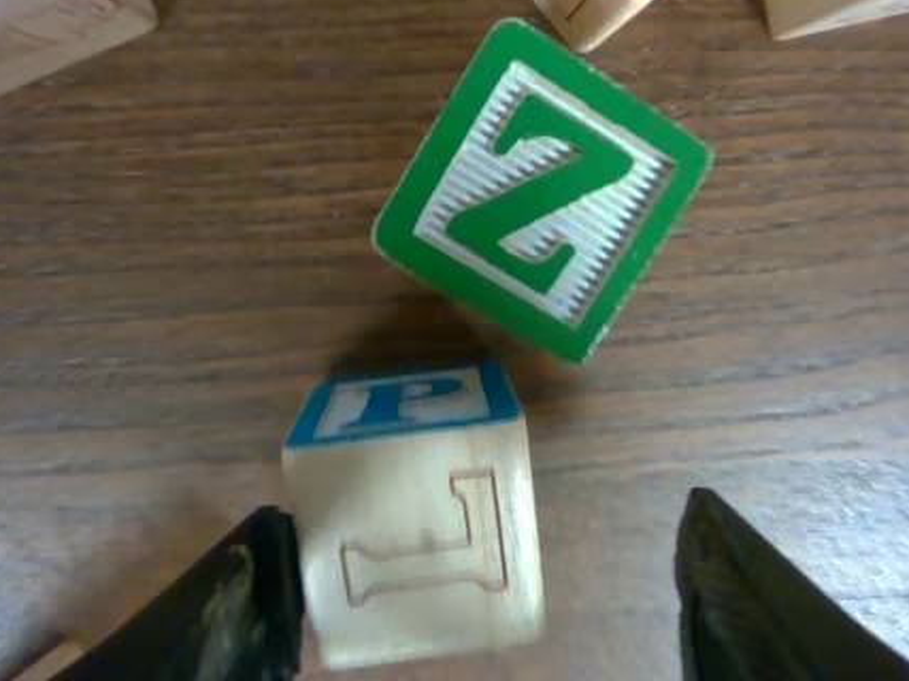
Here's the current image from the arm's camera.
Q: From this photo, how wide is the block @ (554, 177)?
A: 3.0 cm
Q: How far away from the viewer does the block @ (554, 177) sit?
A: 8.0 cm
